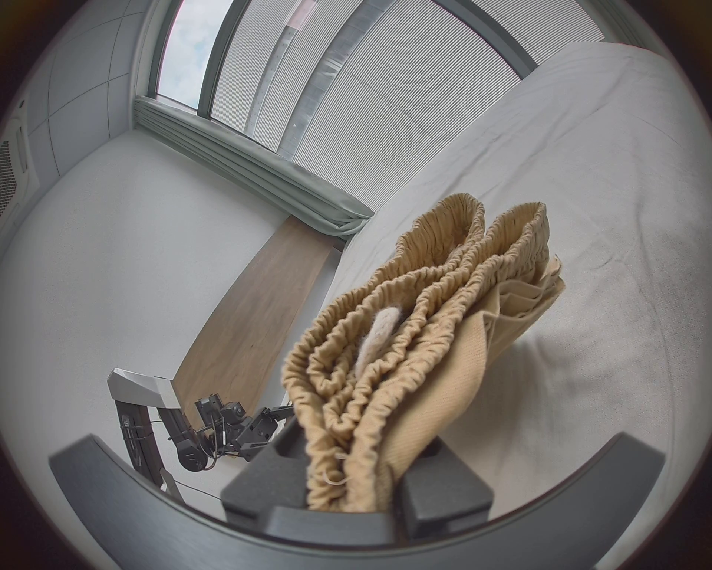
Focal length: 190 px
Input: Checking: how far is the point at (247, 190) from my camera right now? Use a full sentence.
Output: The distance from the camera to the point at (247, 190) is 49.5 inches.
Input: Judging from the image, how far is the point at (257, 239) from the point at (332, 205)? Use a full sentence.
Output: From the point at (257, 239) to the point at (332, 205) it is 21.3 inches.
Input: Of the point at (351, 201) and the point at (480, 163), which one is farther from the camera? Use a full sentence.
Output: Of the point at (480, 163) and the point at (351, 201), the more distant from the viewpoint is the point at (351, 201).
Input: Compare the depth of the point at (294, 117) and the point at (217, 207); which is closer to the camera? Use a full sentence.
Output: Of the two, the point at (294, 117) and the point at (217, 207), the one nearest the camera is the point at (294, 117).
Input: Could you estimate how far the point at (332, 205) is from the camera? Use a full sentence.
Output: The distance from the camera to the point at (332, 205) is 48.8 inches.
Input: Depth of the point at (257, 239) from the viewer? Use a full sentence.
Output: From the lens, the point at (257, 239) is about 45.0 inches away.
